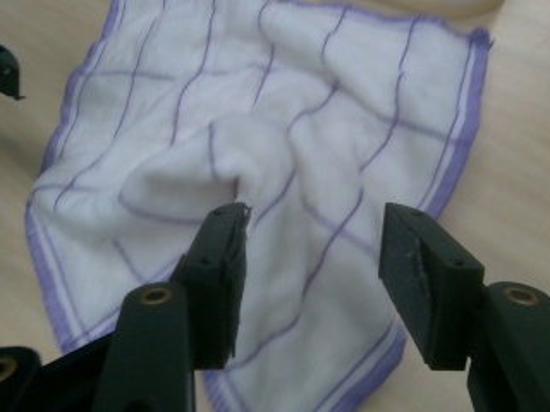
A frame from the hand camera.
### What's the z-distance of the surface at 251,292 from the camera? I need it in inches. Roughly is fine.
It's about 6in away.

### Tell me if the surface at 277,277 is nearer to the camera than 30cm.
yes

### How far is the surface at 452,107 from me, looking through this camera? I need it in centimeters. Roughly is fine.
The depth is 20cm.

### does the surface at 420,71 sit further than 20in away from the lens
no

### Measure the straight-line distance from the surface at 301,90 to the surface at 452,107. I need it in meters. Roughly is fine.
That's roughly 0.08m.

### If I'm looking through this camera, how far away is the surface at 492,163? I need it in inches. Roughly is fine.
Looks like 7in.

